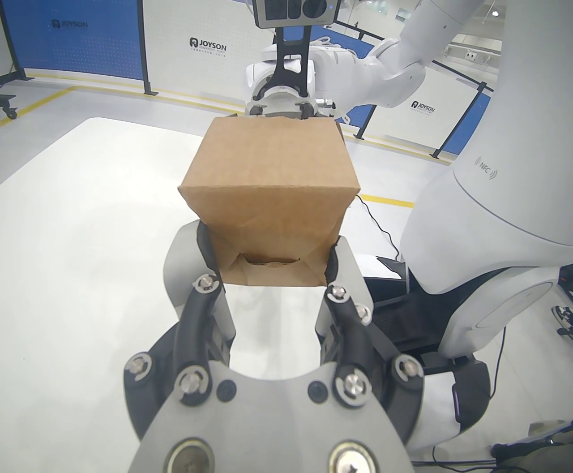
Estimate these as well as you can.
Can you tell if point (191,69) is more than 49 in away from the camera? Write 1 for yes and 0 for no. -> 1
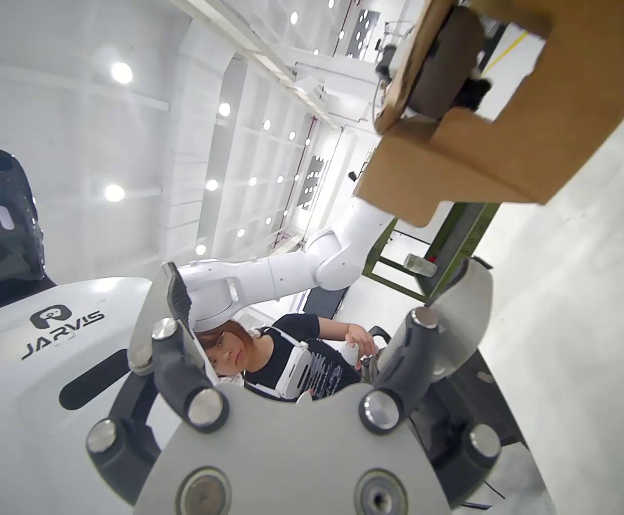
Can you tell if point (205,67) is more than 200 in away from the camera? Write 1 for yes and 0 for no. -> 0
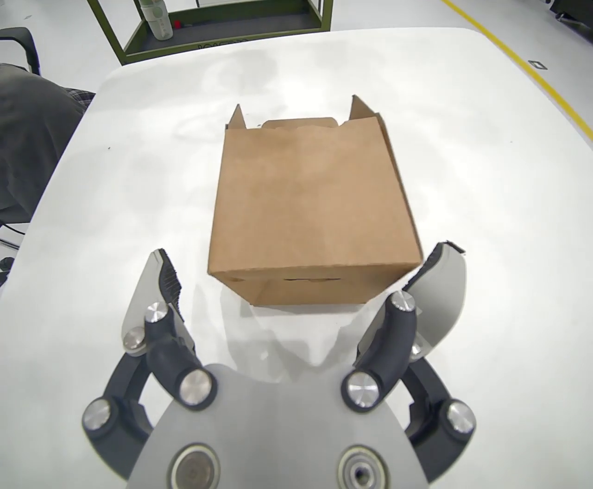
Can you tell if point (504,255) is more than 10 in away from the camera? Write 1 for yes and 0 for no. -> 0
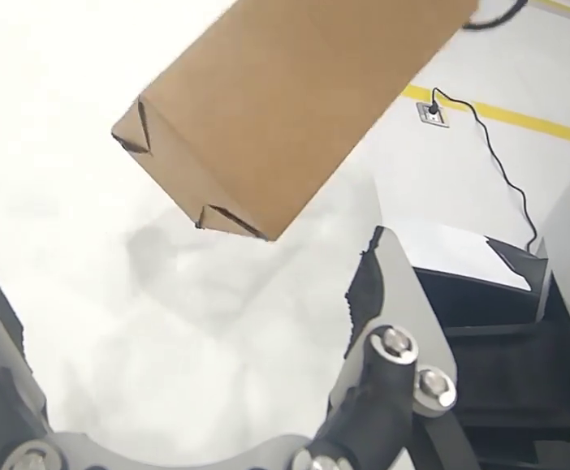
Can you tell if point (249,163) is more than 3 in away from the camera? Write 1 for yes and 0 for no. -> 1
